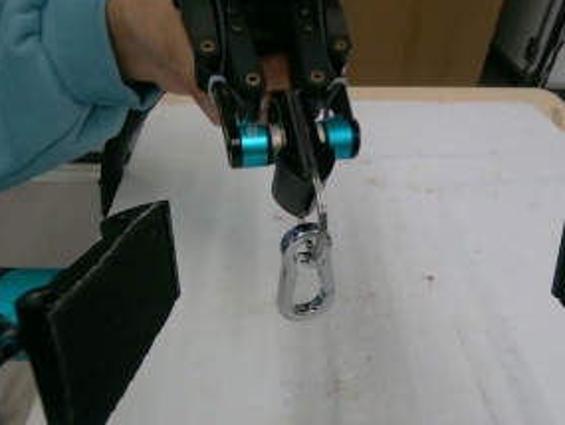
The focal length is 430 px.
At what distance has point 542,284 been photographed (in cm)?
31.9

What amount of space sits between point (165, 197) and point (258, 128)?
0.270 m

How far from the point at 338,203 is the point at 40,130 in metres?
0.236

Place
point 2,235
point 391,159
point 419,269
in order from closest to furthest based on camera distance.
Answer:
1. point 419,269
2. point 391,159
3. point 2,235

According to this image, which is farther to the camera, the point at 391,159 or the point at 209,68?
the point at 391,159

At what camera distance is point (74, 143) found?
0.307 m

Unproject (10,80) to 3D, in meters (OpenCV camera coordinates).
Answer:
(-0.163, -0.080, 0.271)

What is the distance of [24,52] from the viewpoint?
0.262 meters

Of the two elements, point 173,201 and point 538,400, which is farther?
point 173,201

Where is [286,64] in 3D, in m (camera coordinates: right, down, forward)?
(0.002, -0.069, 0.201)

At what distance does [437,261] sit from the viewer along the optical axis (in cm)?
33.9

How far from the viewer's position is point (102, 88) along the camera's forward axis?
0.277m

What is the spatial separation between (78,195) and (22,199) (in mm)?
169

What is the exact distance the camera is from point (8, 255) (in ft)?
4.182

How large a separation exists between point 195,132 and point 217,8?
329 millimetres

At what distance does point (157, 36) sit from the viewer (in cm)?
22.9

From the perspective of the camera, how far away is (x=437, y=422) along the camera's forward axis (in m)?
0.243
